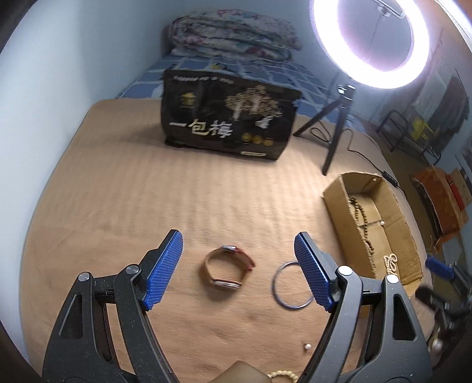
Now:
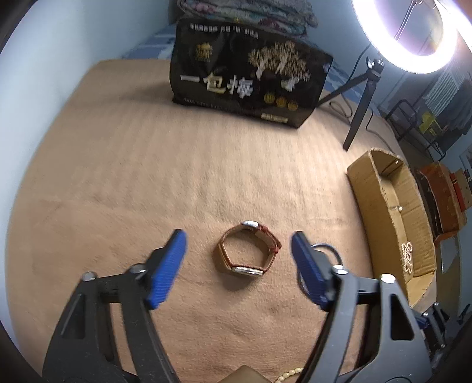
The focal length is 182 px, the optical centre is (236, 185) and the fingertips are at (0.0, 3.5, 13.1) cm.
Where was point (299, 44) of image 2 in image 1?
[270, 86]
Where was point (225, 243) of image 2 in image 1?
[209, 262]
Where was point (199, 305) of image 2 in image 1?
[188, 312]
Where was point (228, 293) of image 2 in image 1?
[212, 303]
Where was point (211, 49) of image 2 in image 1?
[194, 97]
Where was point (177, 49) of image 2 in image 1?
[165, 97]
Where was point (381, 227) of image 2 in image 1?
[353, 244]
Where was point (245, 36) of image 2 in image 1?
[221, 84]
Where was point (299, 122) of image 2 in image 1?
[277, 155]
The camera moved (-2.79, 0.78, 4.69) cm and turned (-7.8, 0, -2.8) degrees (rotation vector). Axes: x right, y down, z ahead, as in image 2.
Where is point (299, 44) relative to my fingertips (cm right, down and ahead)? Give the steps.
In image 1: (270, 86)
Lens distortion: too large to triangulate
Depth by eye ≈ 18.7 cm
Right of the camera ≈ 8.9 cm
Down from the camera ≈ -19.9 cm
Offset = (right, down, depth) - fingertips = (8.9, -19.9, 18.7) - (0.0, 3.5, 13.1) = (8.9, -23.4, 5.6) cm
Between the fingers? no
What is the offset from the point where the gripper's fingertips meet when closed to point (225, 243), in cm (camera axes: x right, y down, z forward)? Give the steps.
In image 1: (209, 262)
Lens distortion: too large to triangulate
Depth by eye ≈ 18.5 cm
Right of the camera = (x - centre x) * depth / focal length = (225 - 236) * 18.5 / 182 = -1.1 cm
Down from the camera = (y - centre y) * depth / focal length = (243 - 185) * 18.5 / 182 = 5.9 cm
Offset = (right, down, depth) - fingertips = (-1.1, 5.9, 18.5) - (0.0, 3.5, 13.1) = (-1.1, 2.4, 5.4) cm
Between the fingers? no
